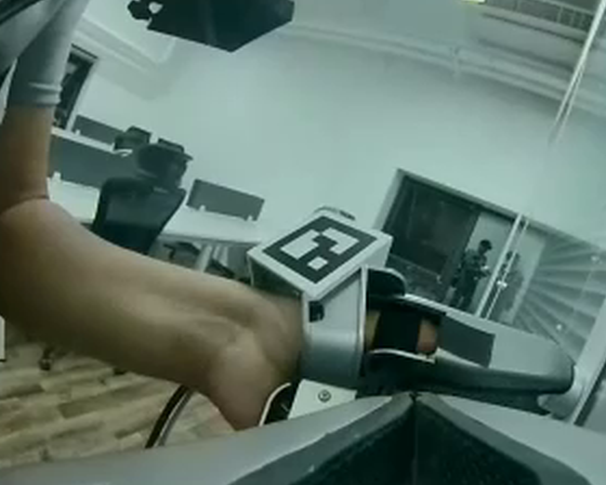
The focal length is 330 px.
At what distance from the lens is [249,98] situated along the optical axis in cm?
393.8

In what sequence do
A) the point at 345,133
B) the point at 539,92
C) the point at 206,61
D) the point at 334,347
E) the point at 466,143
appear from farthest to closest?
the point at 206,61
the point at 345,133
the point at 466,143
the point at 539,92
the point at 334,347

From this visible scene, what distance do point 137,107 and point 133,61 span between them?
0.712 m

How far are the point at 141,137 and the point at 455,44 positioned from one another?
3.896 metres

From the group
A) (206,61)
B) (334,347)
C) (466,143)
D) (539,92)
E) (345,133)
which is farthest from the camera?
(206,61)

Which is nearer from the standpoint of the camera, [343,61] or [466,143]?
[466,143]

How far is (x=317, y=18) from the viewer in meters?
3.805

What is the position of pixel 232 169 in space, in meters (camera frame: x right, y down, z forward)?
(-0.849, -0.847, 3.994)

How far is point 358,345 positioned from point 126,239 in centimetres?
179.2

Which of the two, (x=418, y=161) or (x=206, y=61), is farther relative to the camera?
(x=206, y=61)

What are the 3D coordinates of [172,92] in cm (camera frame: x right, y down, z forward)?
(-201.8, -215.5, 474.6)

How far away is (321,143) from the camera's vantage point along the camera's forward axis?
3.405 metres

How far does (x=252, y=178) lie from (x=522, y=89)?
117.73 inches

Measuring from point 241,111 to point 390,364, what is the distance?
13.971 ft

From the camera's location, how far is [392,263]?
3108 mm

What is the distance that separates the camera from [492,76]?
228.0 cm

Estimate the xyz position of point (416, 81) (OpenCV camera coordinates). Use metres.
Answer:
(1.032, -1.611, 2.880)

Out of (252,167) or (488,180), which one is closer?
(488,180)

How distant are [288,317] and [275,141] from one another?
3734mm

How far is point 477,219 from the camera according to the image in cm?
263.8

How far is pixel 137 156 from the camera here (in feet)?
5.119

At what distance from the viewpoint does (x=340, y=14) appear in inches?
138.11

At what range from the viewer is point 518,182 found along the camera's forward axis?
7.669ft
